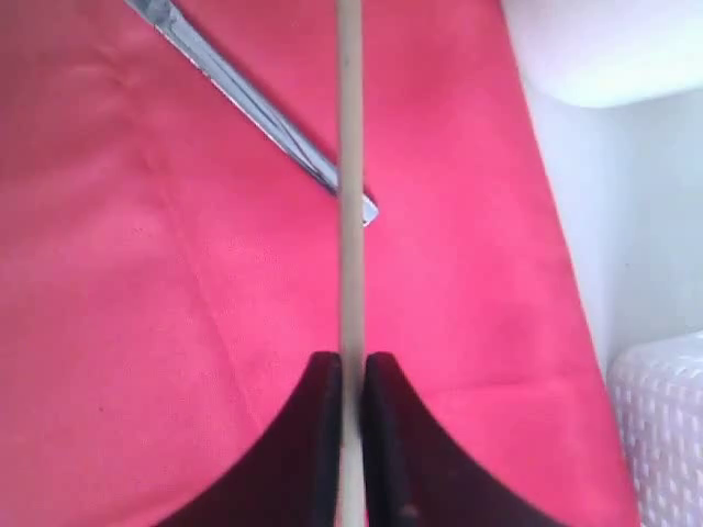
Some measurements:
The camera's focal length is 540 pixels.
Operator: Determine whether pixel [241, 152] is located at a distance greater than 9 cm from the camera. (Y/N)
Robot: Y
Operator: How far away does pixel [196, 362] sit from the point where this was shot, in cm? Tell me briefly.
Robot: About 21.1 cm.
Operator: What is the depth value of pixel [171, 124], in cm? Answer in a sentence.
Robot: I'd estimate 20.6 cm.
Operator: What's the camera's distance to pixel [248, 377], in cm? Tell me briefly.
Robot: Somewhere near 21.5 cm.
Operator: depth of pixel [213, 24]
In cm, please. Tell me briefly.
Robot: 20.5 cm.
Operator: What's the z-distance of pixel [509, 92] from the camera, in cm? Tell me briefly.
Robot: Around 21.6 cm.
